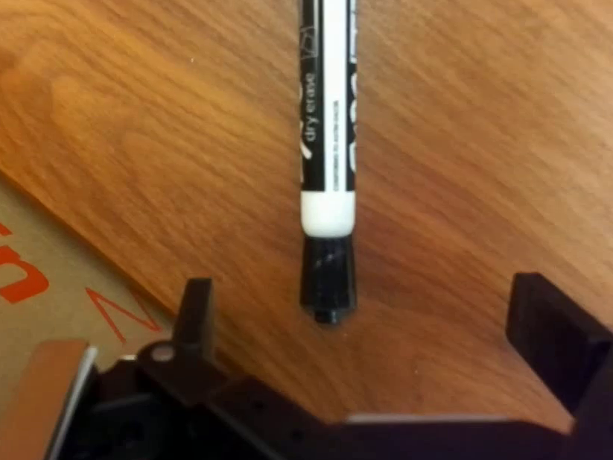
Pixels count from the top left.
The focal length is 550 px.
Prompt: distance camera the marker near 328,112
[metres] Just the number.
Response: 0.168

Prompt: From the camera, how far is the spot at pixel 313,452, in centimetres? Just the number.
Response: 7.9

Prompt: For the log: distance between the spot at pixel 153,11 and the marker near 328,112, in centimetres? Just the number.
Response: 8.0

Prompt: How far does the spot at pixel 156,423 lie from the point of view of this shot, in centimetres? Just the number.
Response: 11.2

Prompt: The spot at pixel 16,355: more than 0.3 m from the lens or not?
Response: No.

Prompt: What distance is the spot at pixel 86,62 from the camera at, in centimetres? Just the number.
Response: 19.9

